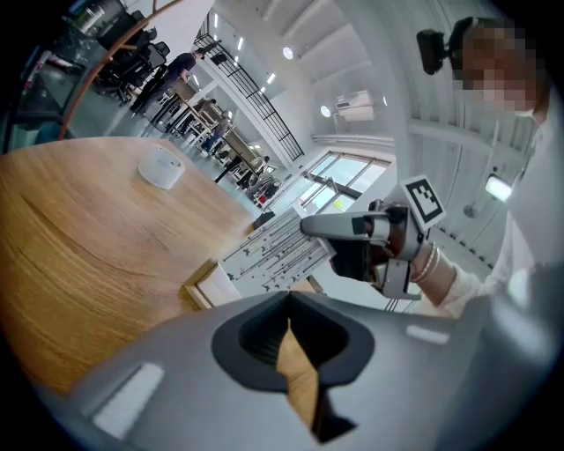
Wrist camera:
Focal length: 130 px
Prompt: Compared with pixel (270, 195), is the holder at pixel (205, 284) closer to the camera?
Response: yes

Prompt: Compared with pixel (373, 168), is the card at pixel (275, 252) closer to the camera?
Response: yes

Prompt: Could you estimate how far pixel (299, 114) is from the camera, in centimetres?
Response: 475.3 cm

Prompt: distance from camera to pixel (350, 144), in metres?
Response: 4.463 m

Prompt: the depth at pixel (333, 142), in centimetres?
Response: 504.4 cm

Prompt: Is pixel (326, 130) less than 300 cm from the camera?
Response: no

